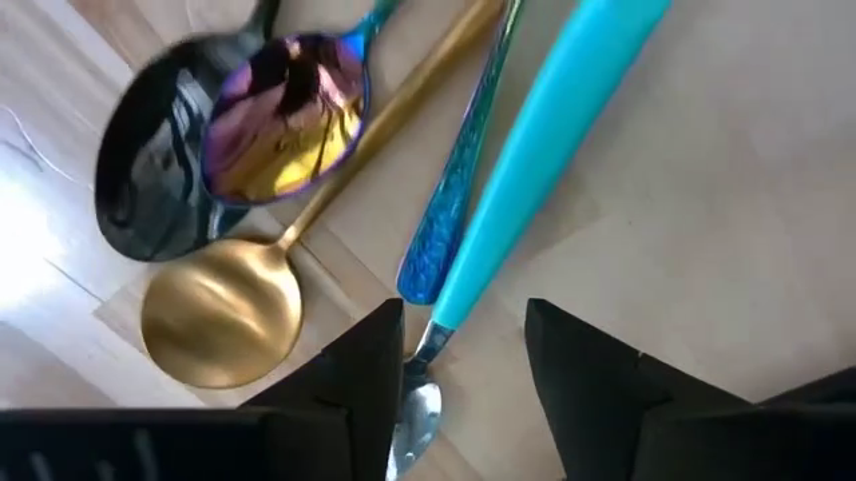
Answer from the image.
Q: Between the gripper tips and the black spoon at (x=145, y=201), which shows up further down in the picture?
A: The gripper tips are further down in the picture.
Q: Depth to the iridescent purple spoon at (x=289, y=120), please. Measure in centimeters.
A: Around 12.3 cm.
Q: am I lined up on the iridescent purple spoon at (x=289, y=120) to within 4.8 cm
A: no
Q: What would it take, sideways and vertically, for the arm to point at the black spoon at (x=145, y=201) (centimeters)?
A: Just 9.6 cm to the left and 2.3 cm up.
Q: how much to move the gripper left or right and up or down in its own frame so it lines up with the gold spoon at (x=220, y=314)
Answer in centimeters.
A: The alignment correction needed for the gold spoon at (x=220, y=314) in the gripper's frame is 8.7 cm to the left and 2.3 cm down.
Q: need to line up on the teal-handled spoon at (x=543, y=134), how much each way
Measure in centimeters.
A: Shift 2.0 cm to the right and 4.4 cm up.
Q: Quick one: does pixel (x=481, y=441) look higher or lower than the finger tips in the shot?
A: Pixel (x=481, y=441) is lower in the shot.
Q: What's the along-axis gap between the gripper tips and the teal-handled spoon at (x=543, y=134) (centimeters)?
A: Looks like 2.2 cm.
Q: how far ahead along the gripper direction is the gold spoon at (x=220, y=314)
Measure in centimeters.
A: The gold spoon at (x=220, y=314): 4.3 cm.
